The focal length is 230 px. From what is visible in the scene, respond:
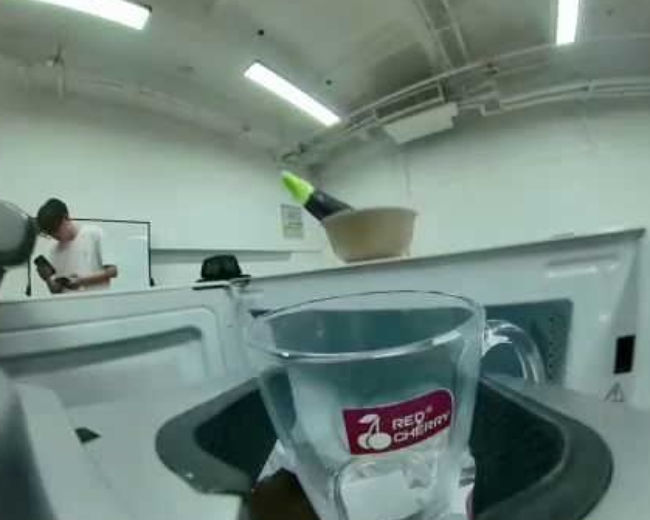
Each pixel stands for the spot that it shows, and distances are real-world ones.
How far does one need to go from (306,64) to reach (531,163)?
10.634 ft

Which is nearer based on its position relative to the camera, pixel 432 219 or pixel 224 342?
pixel 224 342

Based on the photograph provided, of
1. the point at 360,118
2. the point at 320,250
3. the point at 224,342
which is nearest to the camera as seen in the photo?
the point at 224,342

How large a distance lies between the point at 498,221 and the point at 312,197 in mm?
3349

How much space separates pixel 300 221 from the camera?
4.51m

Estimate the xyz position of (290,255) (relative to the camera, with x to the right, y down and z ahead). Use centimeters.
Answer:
(-62.2, -8.4, 432.2)

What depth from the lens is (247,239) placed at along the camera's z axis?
3.65 meters

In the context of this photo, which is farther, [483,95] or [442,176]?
[442,176]

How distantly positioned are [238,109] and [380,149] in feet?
7.89

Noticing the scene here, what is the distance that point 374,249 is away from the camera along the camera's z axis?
10.19 inches

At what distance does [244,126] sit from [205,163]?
0.76 metres

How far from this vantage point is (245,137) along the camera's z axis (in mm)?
3608

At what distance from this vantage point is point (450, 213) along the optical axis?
10.159ft

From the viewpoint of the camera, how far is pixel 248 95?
2879mm

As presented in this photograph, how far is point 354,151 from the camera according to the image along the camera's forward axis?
4.27m

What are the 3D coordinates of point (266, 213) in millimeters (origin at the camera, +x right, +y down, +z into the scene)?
(-995, -771, 3944)

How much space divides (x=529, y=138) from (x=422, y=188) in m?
1.75

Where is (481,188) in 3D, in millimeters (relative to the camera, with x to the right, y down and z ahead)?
(2168, -1037, 2758)

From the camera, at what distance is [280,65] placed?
2445 millimetres

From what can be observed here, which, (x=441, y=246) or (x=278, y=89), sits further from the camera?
(x=441, y=246)

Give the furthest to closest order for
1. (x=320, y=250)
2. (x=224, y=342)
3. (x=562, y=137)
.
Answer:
1. (x=320, y=250)
2. (x=562, y=137)
3. (x=224, y=342)

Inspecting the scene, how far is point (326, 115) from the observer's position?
2.67 metres

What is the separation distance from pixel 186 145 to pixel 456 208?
3945 mm
